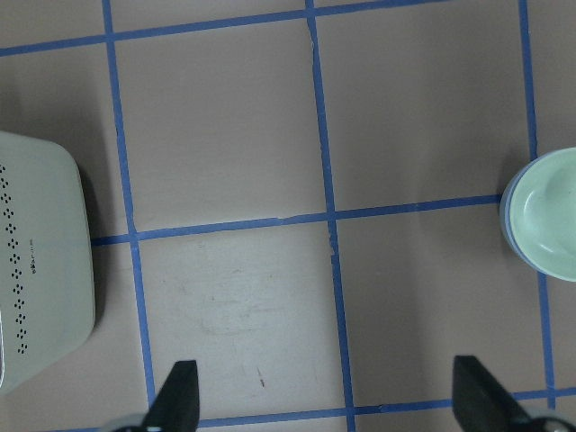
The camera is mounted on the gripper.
I want to know how far the spot at pixel (241,321) is from the spot at pixel (264,225).
A. 0.256 m
B. 0.026 m
C. 0.120 m
D. 0.056 m
=> C.
Does the spot at pixel (323,302) sit beyond the 0.95 m mark from the camera?
A. No
B. Yes
=> A.
Could you check if the spot at pixel (264,225) is closer to the camera than 0.7 m?
A. Yes
B. No
=> A.
How far is the spot at pixel (268,20) from where the picture was taken?
A. 0.841 m
B. 0.484 m
=> B.
In this picture, how far from the camera is the spot at pixel (172,62)?
A. 0.489 m
B. 1.445 m
C. 0.841 m
=> A.
what is distance between the spot at pixel (323,302) and the spot at pixel (172,62)
A. 0.336 m
B. 0.168 m
C. 0.084 m
=> A.
How much distance separates the camera from the spot at pixel (250,16)?
A. 0.484 m
B. 0.240 m
=> A.
How far does the spot at pixel (241,321) lie from the point of view of this shot?
A. 0.502 m
B. 0.895 m
=> A.
